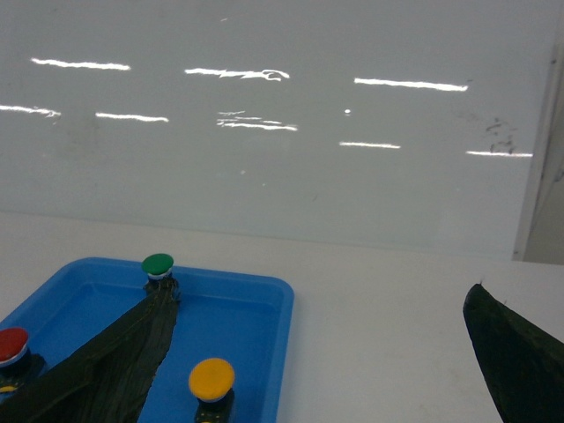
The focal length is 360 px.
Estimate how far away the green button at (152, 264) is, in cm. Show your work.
Physical span ≈ 3.7 cm
Opposite edges: (142, 264), (172, 264)
Span in the image = 172 - 142 = 30 px
Distance from the camera = focal length * physical span / span in the image = 360 * 3.7 / 30 = 44.4 cm
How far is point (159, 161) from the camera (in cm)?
65.0
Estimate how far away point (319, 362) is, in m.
0.410
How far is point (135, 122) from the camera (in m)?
0.640
